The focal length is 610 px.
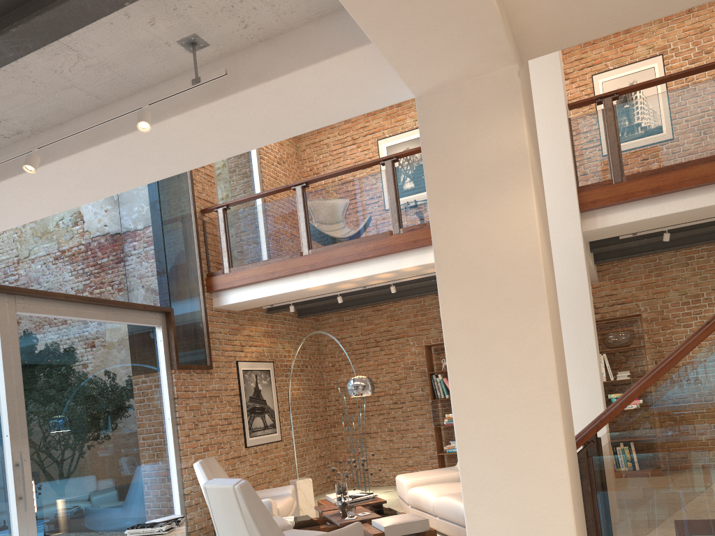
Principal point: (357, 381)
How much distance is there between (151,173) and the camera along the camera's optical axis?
346cm

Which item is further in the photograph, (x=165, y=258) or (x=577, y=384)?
(x=165, y=258)

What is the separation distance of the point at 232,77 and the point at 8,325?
3.67 meters

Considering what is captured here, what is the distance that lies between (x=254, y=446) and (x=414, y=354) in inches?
121

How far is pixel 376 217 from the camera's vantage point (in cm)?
692

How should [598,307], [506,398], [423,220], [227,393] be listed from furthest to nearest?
1. [598,307]
2. [227,393]
3. [423,220]
4. [506,398]

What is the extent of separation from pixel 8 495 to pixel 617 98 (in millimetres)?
6644

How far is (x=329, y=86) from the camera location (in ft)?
8.98

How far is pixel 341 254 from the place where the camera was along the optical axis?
7.02m

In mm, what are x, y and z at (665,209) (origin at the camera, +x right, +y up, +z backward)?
(2907, 1626, -5740)

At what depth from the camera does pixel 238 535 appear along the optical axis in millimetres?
4308

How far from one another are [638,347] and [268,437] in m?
5.33

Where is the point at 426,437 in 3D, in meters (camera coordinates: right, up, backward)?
(1.10, -0.90, -9.76)

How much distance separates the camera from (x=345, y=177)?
10265mm

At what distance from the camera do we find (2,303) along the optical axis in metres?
5.25

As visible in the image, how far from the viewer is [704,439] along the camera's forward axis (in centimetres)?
267

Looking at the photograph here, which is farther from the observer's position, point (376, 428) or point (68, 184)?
point (376, 428)

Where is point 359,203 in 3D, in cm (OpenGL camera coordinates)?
(2, 205, -700)

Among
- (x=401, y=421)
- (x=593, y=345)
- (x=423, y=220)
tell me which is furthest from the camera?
(x=401, y=421)

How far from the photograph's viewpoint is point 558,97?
597cm

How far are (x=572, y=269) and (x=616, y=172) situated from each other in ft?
3.28

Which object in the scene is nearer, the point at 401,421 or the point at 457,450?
the point at 457,450

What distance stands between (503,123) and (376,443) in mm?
7883
